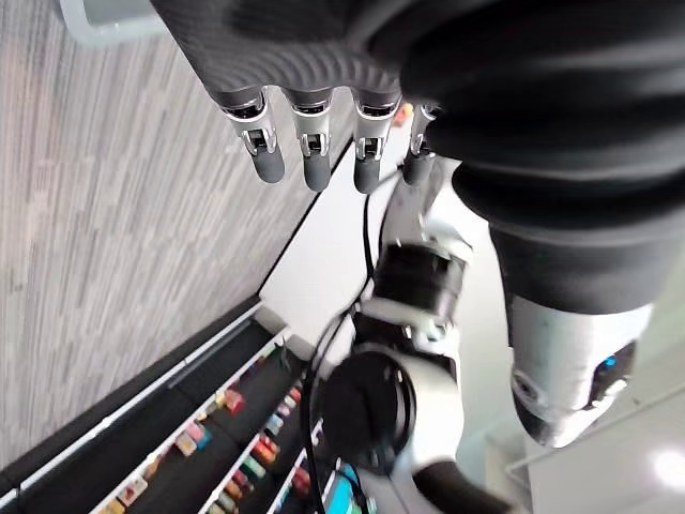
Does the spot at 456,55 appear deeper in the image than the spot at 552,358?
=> no
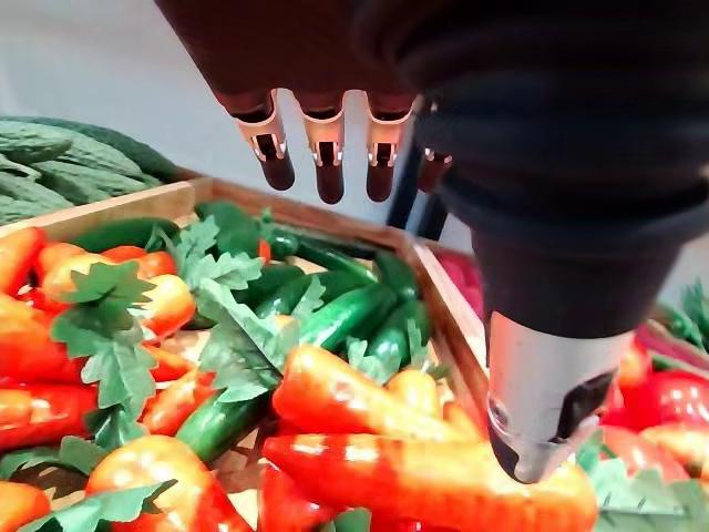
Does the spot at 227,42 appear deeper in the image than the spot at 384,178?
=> no
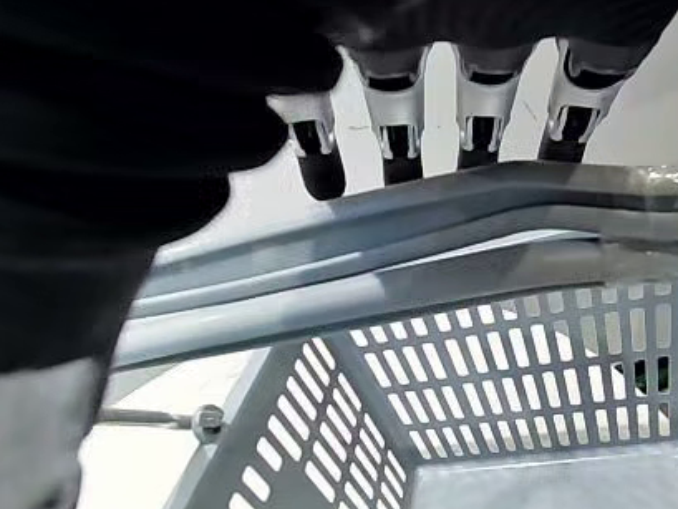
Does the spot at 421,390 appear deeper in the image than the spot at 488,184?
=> yes
